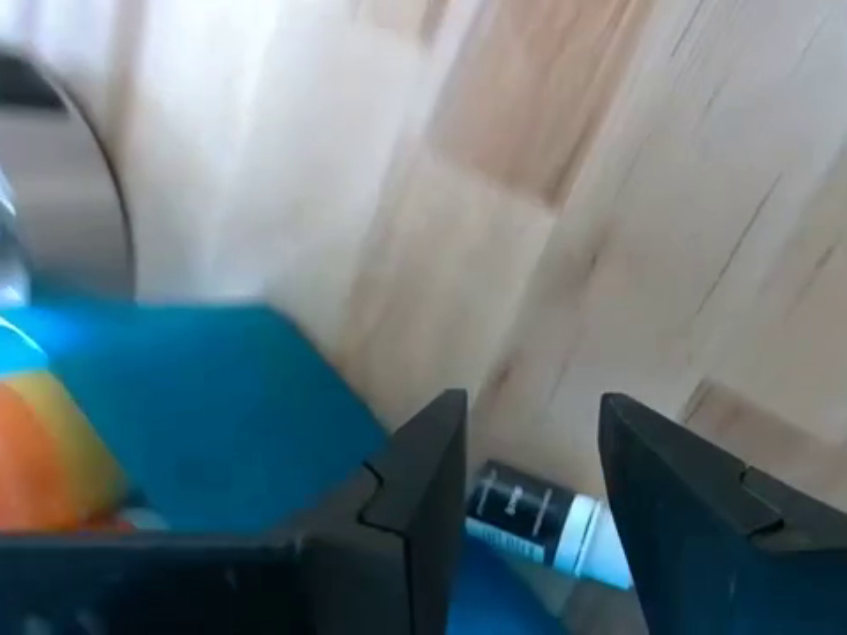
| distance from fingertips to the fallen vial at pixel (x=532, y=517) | 0.033 meters |
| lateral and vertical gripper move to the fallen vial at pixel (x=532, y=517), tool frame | left 0.001 meters, down 0.031 meters |
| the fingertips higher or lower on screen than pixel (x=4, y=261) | lower |
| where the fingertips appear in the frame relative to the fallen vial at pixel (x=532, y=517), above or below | above |
